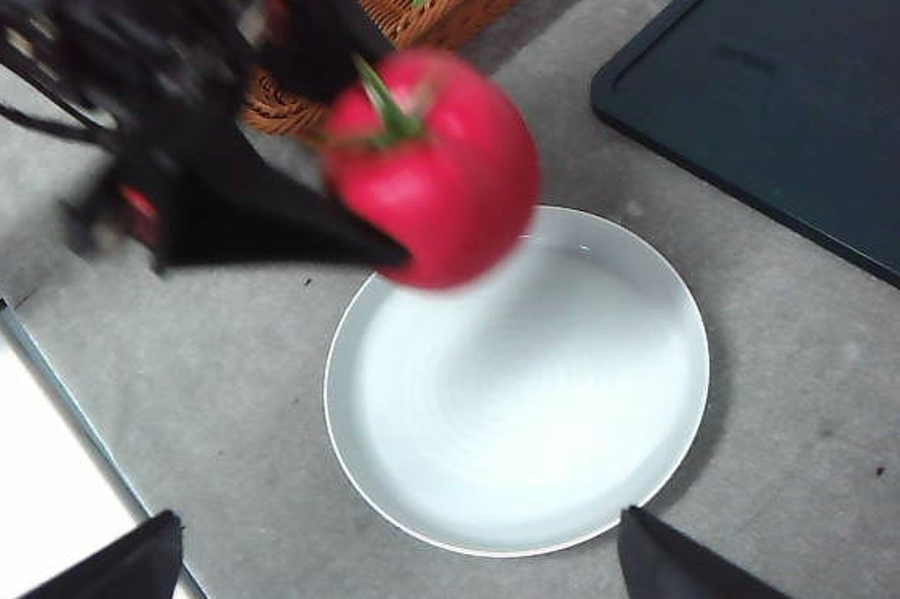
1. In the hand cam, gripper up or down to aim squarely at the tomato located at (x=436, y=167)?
up
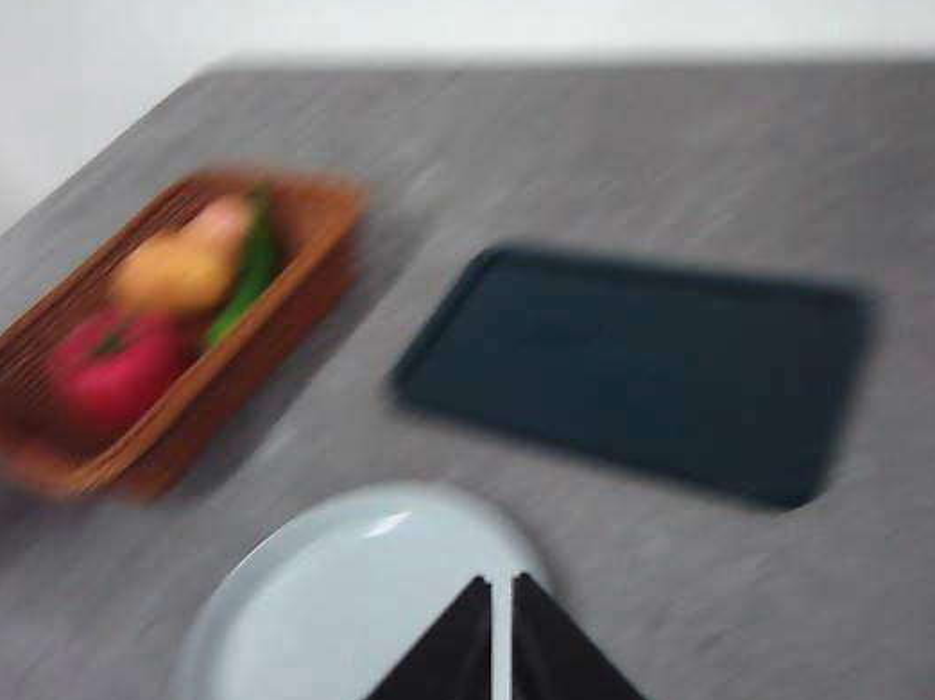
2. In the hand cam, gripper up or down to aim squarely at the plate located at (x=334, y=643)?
down
